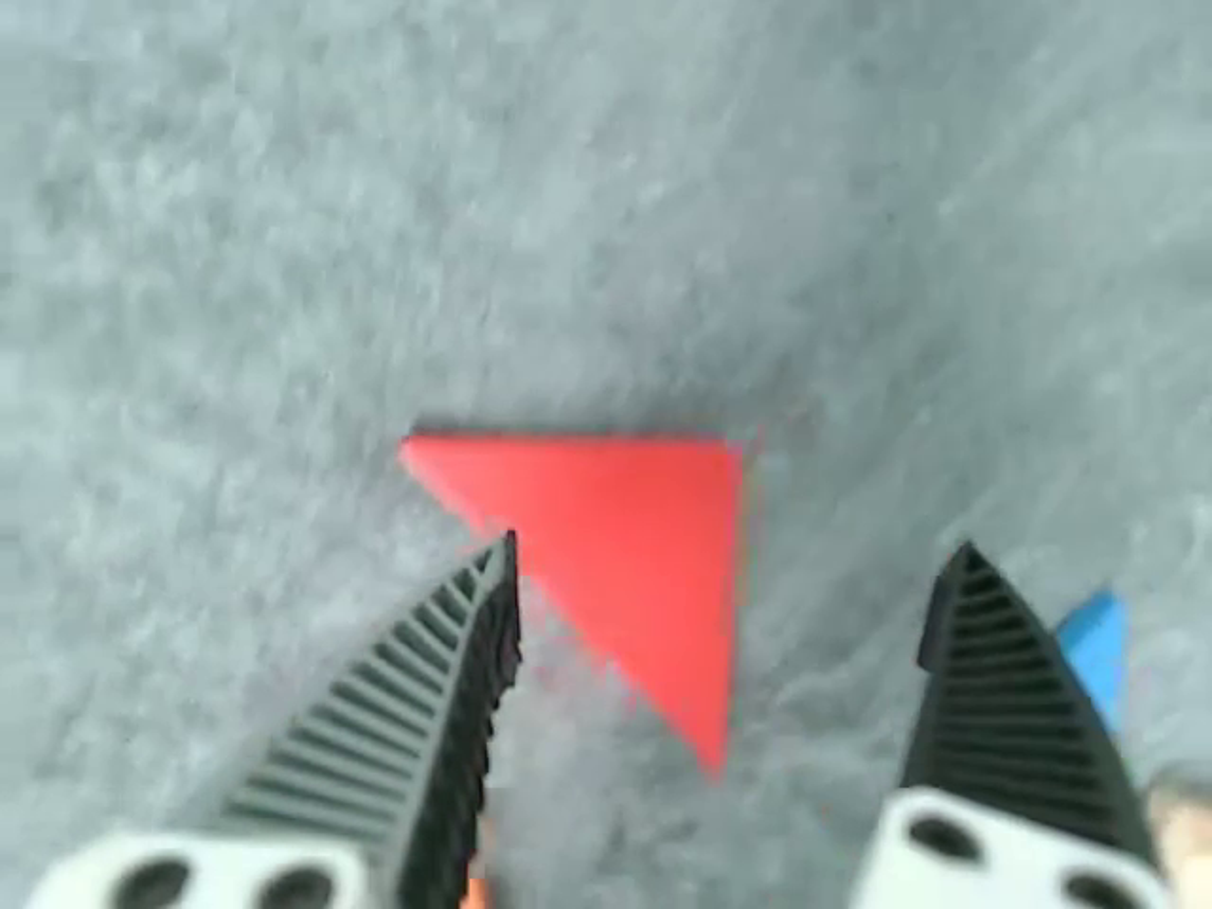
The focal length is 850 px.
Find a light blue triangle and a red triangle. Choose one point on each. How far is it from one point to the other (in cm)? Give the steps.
Light blue triangle: pixel (1091, 639), depth ~ 19.2 cm
Red triangle: pixel (625, 521), depth ~ 17.8 cm
Difference in the image plane ~ 10.8 cm
Depth difference = 19.2 - 17.8 = 1.4 cm
Straight-line distance = sqrt(difference in the image plane**2 + depth difference**2) = sqrt(10.8**2 + 1.4**2) = 10.9 cm
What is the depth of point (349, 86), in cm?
15.7
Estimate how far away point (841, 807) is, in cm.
19.7
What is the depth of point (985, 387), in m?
0.185
